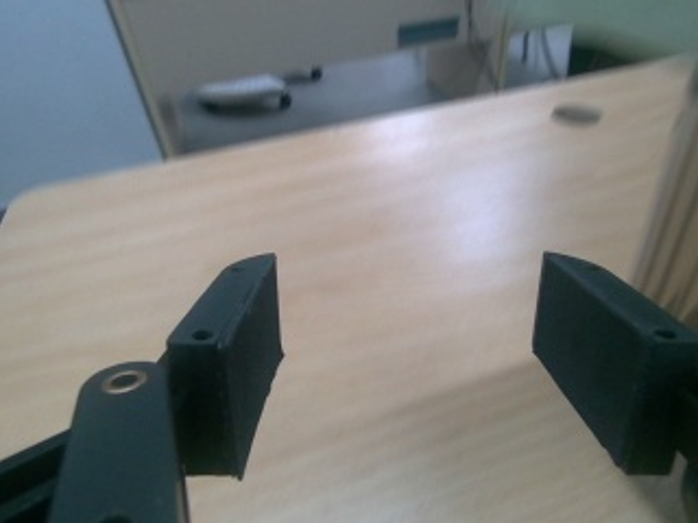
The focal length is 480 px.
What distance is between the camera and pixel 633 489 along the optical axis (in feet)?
0.668

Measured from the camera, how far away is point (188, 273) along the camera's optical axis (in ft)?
1.103

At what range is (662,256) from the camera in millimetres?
178

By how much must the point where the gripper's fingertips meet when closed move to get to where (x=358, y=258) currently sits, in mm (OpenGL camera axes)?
(-5, 10, -223)

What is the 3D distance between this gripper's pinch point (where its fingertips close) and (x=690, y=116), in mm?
124

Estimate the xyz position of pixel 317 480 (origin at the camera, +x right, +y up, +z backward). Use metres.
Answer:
(-0.014, -0.100, -0.216)

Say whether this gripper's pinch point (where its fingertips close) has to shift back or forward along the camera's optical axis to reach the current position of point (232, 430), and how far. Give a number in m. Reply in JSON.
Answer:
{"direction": "back", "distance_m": 0.039}

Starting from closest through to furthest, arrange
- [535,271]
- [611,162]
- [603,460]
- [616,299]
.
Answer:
[616,299] → [603,460] → [535,271] → [611,162]

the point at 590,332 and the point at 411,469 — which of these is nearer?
the point at 590,332

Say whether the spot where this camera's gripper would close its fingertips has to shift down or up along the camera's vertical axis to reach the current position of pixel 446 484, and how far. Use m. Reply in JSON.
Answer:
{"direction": "down", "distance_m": 0.093}

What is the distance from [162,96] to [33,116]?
35.5 centimetres

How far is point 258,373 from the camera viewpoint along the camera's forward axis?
0.087 metres

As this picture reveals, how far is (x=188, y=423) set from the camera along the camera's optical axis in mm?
74

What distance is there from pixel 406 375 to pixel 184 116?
78.52 inches

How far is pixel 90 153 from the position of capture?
4.620ft

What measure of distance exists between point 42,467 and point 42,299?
316mm

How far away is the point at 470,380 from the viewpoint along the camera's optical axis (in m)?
0.252

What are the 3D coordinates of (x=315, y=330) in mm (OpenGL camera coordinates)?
(-20, -41, -287)

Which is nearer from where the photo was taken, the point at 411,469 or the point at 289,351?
the point at 411,469

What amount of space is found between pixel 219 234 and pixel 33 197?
202mm

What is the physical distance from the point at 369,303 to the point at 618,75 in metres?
0.480

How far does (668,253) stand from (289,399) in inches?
7.31

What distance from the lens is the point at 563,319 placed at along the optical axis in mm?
92

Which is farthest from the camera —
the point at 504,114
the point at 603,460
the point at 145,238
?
the point at 504,114

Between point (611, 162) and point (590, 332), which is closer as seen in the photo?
point (590, 332)

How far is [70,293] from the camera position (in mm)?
331

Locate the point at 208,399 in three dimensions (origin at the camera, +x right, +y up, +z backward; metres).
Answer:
(-0.021, -0.021, -0.072)
